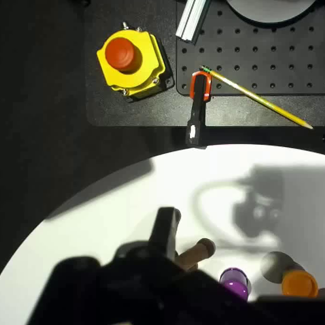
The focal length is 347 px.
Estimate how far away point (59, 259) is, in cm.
60.7
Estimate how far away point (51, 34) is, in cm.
137.1
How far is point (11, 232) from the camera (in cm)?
146.7
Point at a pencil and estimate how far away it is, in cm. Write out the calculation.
Location: (258, 98)
Opposite edges: (200, 67), (312, 128)
Apparent size = sqrt((312 - 200)^2 + (128 - 67)^2) = 128 px
True size ≈ 18.5 cm
Distance from the camera = focal length * true size / apparent size = 347 * 18.5 / 128 = 50.2 cm
